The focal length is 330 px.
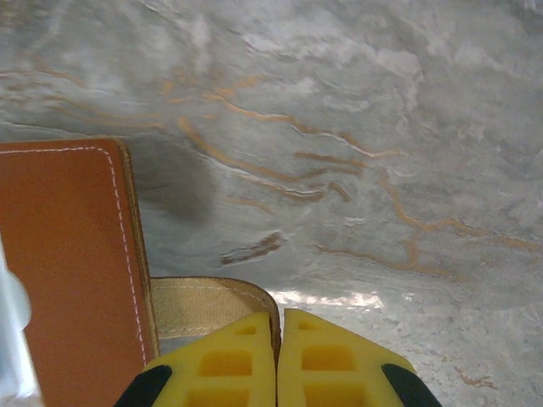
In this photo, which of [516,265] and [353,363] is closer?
[353,363]

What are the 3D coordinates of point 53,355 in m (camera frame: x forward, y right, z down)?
(0.111, -0.074, 0.052)

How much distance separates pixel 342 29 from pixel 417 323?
98 mm

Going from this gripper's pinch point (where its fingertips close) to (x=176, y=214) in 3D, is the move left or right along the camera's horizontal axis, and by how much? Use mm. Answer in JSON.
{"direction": "left", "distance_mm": 34}

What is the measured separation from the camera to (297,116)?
0.337 ft

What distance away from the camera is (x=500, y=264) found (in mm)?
105

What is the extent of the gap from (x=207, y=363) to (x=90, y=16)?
0.357 feet

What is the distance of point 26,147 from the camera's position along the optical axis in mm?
90

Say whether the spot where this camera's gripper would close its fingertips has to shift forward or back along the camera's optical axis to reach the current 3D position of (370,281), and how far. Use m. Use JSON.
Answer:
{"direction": "forward", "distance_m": 0.018}

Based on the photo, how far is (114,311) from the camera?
10.1 cm

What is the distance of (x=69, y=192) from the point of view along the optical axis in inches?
3.63

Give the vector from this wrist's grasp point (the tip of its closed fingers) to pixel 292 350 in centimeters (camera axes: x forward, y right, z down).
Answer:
(-2.4, 0.3, -0.5)

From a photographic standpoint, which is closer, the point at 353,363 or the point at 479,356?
the point at 353,363

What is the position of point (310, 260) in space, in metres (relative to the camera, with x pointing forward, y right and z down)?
(0.113, 0.013, 0.019)

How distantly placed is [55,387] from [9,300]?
0.117 feet

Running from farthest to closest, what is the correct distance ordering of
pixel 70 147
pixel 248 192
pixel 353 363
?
pixel 248 192, pixel 70 147, pixel 353 363

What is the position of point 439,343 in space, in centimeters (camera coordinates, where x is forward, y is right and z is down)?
(11.3, 5.8, 4.8)

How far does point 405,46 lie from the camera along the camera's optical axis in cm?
9.5

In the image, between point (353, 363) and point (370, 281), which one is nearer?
point (353, 363)

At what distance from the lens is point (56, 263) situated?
10.0cm

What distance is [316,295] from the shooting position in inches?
4.54

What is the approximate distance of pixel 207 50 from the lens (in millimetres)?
102

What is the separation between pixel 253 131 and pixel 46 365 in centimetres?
10.7

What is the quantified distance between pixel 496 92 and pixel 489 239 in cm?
4.4

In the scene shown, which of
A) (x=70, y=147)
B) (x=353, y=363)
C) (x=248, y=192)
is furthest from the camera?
(x=248, y=192)

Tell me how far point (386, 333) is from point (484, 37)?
97mm

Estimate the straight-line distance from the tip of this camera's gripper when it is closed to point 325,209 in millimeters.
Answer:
40
